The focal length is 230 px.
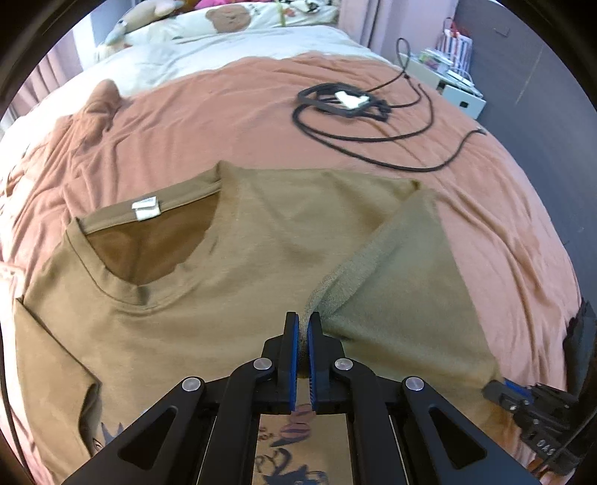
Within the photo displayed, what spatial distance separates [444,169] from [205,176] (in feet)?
0.850

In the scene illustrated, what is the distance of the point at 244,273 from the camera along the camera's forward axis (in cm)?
16.3

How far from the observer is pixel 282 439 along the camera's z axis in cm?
11.7

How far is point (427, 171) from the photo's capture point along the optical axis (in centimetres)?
21.3

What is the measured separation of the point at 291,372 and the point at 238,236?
0.398ft

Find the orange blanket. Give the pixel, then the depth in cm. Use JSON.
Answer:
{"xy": [223, 111], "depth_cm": 23.5}

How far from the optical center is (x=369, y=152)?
0.215 meters

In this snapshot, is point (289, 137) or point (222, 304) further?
point (289, 137)

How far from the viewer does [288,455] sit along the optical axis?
0.112 meters

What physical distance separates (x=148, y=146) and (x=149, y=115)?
4.05 inches

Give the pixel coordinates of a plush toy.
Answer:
(223, 18)

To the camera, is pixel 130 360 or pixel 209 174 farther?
pixel 209 174

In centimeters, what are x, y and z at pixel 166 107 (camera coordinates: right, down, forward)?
(-19.7, -22.3, 24.3)

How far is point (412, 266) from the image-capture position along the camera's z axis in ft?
0.518

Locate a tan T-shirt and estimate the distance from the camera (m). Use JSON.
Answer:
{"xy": [238, 261], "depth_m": 0.166}

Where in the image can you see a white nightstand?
[452,86]

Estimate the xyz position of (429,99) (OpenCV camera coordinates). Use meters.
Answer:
(0.240, -0.295, 0.300)

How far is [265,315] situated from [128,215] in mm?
158

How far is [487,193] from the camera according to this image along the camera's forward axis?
8.25 inches

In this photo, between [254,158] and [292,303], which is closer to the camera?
[292,303]

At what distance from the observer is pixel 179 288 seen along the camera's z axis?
15.5cm
